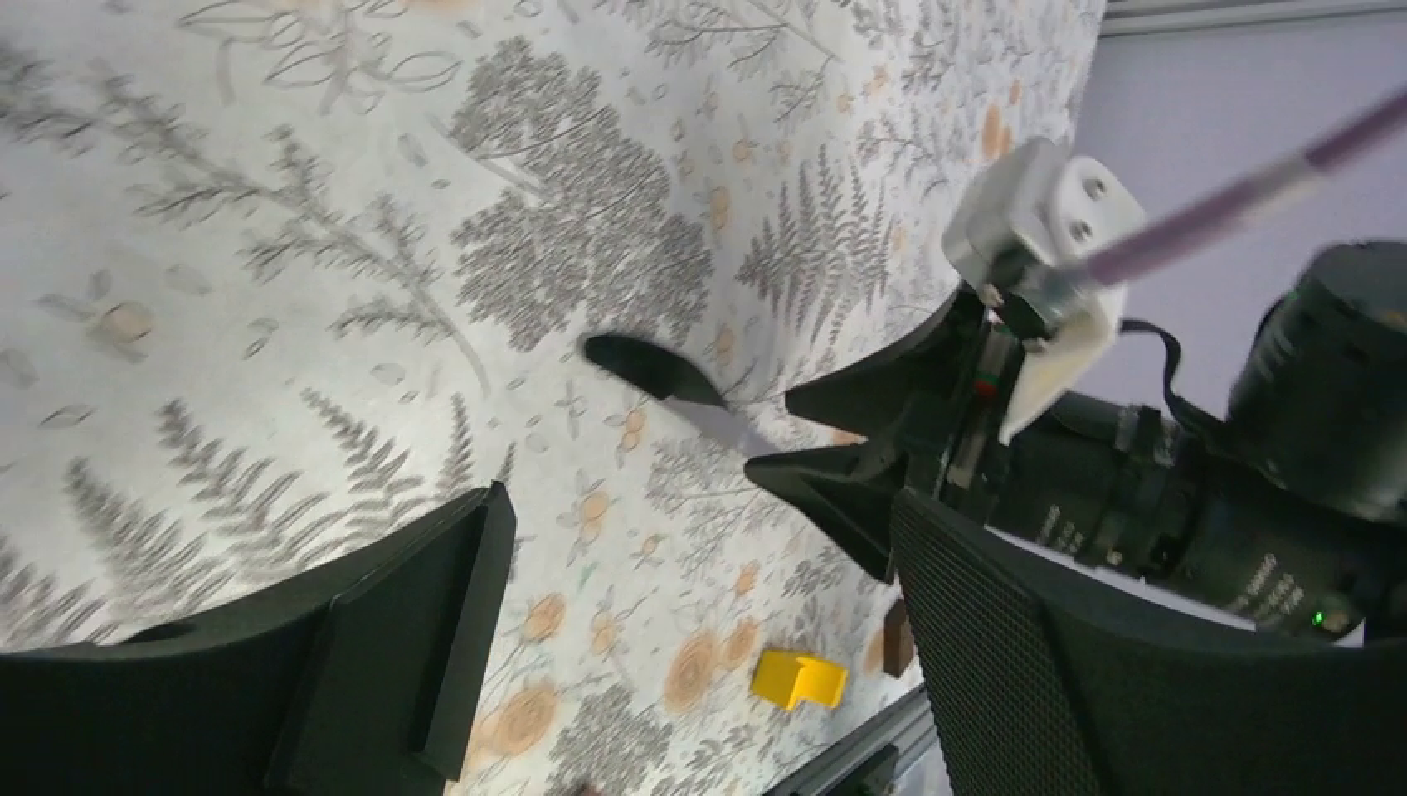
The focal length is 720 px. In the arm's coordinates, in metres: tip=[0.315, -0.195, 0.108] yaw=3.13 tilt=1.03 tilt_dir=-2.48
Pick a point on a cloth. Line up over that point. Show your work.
Cloth: at (349, 194)
Going straight down, the gripper lands at: (430, 407)
Offset right in the image ≈ -0.016 m
Offset up in the image ≈ 0.060 m
Image right, in the arm's axes = (cos(yaw), sin(yaw)) = (cos(3.13), sin(3.13)) = (-1.000, 0.012)
Image up, in the arm's axes = (-sin(yaw), cos(yaw)) = (-0.012, -1.000)
Move = offset right × image right + offset up × image up = -0.016 × (-1.000, 0.012) + 0.060 × (-0.012, -1.000) = (0.015, -0.060) m
Target = tip + move = (0.315, -0.195) + (0.015, -0.060) = (0.330, -0.255) m
Length of the move = √(0.015² + (-0.060)²) = 0.062 m
Lined up to begin with (within 0.02 m)? 0.062 ≥ 0.02, so no
